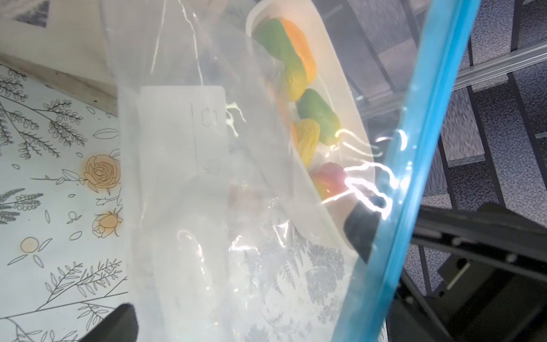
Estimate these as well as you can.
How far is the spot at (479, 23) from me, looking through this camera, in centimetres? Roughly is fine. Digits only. 60
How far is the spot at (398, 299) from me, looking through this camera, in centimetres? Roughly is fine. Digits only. 10
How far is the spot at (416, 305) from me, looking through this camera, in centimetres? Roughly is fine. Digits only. 10
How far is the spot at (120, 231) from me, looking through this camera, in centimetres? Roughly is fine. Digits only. 21
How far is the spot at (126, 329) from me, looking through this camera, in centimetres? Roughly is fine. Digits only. 9
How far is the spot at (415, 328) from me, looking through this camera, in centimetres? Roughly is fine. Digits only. 8
